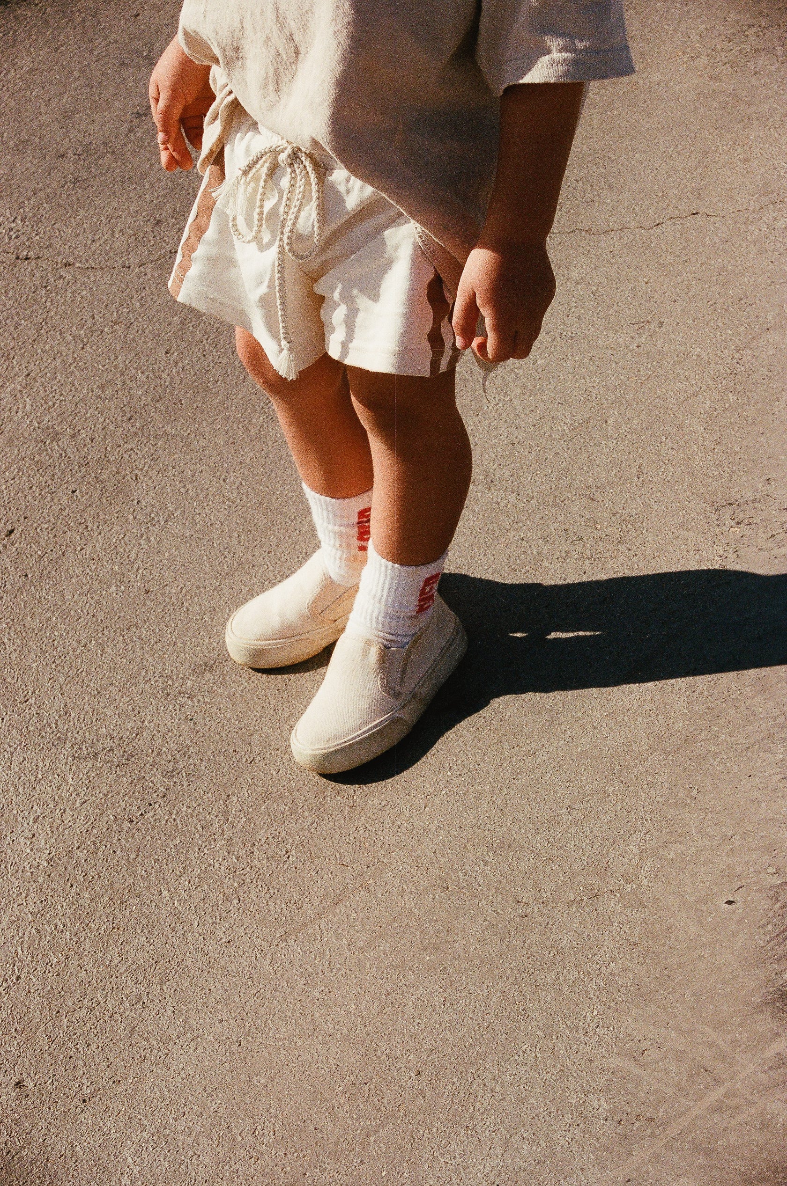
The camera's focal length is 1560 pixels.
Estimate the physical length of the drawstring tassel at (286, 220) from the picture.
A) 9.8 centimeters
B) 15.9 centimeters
B) 15.9 centimeters
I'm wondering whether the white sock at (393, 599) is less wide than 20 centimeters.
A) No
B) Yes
B) Yes
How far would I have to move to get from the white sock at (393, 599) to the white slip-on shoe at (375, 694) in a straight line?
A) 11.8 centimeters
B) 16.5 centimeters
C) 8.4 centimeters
C) 8.4 centimeters
